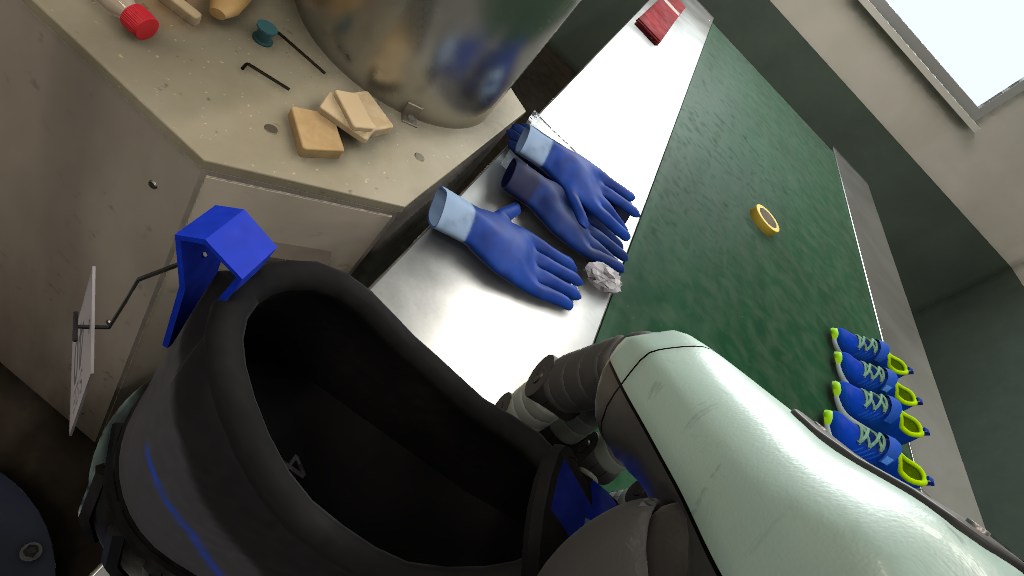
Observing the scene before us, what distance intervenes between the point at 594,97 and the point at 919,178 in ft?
8.65

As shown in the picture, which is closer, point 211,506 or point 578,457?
point 211,506

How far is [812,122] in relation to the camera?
295.3 cm

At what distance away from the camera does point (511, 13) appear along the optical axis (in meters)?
0.63

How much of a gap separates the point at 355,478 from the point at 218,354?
90 mm

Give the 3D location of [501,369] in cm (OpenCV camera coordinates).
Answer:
(-1.1, 8.4, 58.7)

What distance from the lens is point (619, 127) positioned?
1125 mm

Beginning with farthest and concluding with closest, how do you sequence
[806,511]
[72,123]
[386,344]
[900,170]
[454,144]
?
[900,170] > [454,144] > [72,123] > [386,344] > [806,511]

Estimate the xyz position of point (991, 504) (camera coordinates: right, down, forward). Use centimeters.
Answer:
(190.0, 85.8, 226.8)

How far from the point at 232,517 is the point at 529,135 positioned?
0.71 metres

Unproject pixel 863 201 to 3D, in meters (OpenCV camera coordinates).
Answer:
(1.381, -0.340, 2.249)

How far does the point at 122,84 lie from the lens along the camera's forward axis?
0.49m

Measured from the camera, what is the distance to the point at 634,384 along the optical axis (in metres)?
0.12

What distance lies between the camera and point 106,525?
151mm

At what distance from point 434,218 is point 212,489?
53.4 centimetres

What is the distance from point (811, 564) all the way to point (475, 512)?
6.43 inches

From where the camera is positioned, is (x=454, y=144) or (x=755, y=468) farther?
(x=454, y=144)

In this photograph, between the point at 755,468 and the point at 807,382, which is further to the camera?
the point at 807,382

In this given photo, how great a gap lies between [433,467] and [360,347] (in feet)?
0.20

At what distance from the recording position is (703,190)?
48.54 inches

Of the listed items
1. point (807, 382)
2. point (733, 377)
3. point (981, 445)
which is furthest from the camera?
point (981, 445)

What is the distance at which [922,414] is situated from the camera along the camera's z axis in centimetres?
132.0

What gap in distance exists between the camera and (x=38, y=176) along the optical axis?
620 mm
